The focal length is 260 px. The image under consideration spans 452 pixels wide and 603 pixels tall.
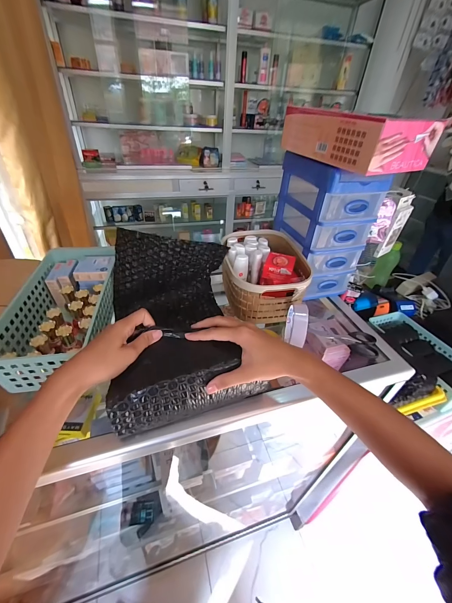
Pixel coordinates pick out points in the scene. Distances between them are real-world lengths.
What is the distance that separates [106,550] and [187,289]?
114.0 centimetres

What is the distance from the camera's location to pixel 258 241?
0.585 meters

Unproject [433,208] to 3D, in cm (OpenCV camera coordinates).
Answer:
(167.9, -75.8, 207.9)

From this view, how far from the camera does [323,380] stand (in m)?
0.314

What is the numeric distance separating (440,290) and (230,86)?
1527 millimetres

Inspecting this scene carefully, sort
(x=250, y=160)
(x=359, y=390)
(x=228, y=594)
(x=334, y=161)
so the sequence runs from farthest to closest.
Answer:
(x=250, y=160), (x=228, y=594), (x=334, y=161), (x=359, y=390)

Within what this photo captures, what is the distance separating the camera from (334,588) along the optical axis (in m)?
0.932

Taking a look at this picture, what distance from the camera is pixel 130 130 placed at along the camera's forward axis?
1693 millimetres

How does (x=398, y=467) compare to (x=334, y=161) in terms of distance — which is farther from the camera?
(x=334, y=161)

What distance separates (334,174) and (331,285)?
0.236 m

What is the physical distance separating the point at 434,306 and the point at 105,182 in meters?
1.876

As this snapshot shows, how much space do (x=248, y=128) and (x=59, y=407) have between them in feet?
6.641

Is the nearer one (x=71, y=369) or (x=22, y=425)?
(x=22, y=425)

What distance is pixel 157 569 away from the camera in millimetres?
906

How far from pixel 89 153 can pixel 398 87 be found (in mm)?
2203

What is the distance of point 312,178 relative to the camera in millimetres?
470

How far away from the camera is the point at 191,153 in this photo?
1.758 meters

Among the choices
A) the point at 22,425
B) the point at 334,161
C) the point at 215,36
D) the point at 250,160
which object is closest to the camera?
the point at 22,425

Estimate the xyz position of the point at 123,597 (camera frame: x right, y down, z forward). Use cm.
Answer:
(-35.9, 103.2, 89.5)

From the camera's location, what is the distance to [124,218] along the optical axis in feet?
5.482

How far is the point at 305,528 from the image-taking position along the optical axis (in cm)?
103.5

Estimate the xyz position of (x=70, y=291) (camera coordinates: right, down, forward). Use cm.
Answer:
(-28.4, -1.8, 46.2)

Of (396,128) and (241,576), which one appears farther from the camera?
(241,576)
